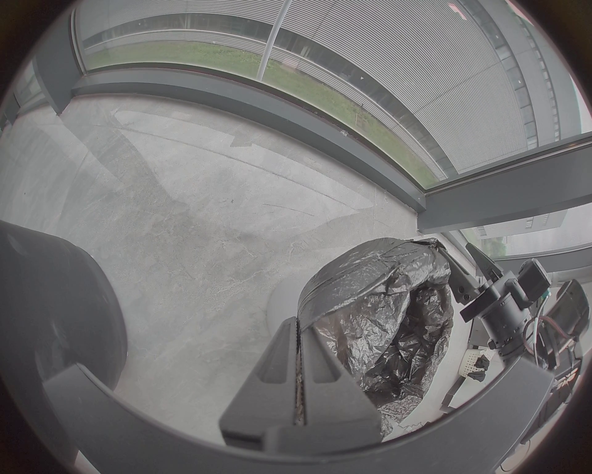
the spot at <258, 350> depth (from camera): 280 mm
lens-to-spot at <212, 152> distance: 292 mm
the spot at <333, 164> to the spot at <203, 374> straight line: 582 mm
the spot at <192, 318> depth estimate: 243 mm
